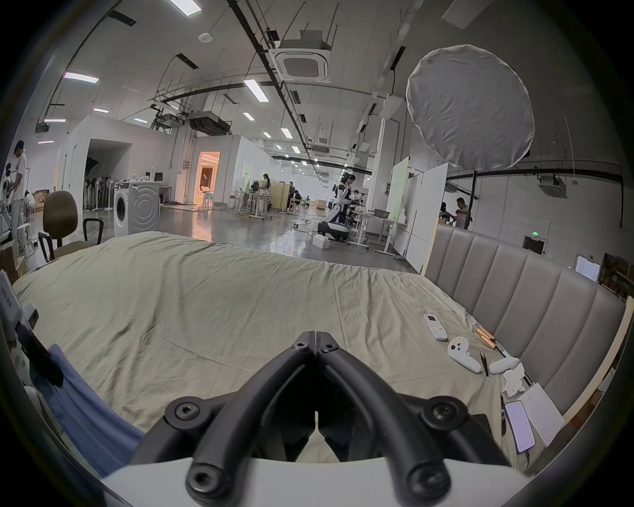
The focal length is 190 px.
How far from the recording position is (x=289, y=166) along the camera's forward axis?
22.428ft

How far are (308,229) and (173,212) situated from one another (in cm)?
423.4

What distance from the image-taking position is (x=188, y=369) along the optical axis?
25.3 cm

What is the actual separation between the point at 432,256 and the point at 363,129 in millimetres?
6958

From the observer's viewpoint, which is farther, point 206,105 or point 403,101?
point 206,105

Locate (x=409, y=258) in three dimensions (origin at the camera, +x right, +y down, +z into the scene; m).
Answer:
(1.672, 0.092, 3.151)

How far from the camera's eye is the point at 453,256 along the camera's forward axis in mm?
788

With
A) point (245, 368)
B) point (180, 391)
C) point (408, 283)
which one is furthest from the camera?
point (408, 283)

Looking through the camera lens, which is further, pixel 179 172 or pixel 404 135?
pixel 179 172

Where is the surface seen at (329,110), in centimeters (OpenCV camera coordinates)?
(44.3, -540.5, 574.0)

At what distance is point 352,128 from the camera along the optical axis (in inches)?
247.76

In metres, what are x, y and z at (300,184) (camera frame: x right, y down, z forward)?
(-0.646, -2.699, 6.944)

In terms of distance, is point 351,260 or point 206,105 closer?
point 351,260

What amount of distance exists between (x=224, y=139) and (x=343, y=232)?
6.017 metres

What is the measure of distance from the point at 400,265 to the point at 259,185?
5228 millimetres

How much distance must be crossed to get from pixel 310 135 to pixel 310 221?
4.077 m

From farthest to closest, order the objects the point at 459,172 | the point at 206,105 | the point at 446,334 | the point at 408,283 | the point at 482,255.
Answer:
the point at 459,172
the point at 206,105
the point at 408,283
the point at 482,255
the point at 446,334

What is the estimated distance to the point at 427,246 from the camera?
97.28 inches

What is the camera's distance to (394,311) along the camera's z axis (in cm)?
61.5

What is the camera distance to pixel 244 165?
21.058 feet

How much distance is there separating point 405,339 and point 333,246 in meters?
3.187

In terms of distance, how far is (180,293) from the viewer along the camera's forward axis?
46.4cm

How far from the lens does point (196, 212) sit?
4906 millimetres
